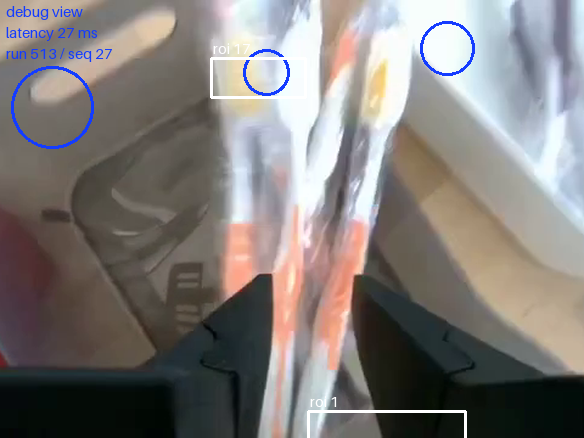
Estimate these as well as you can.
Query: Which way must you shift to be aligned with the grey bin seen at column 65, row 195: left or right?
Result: left
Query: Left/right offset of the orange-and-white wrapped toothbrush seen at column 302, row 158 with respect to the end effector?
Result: left 0.2 centimetres
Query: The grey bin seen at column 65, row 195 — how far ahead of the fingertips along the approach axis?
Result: 8.8 centimetres
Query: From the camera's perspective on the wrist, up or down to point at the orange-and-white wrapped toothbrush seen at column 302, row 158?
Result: up
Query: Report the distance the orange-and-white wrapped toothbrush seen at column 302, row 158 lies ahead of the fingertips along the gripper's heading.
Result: 2.4 centimetres
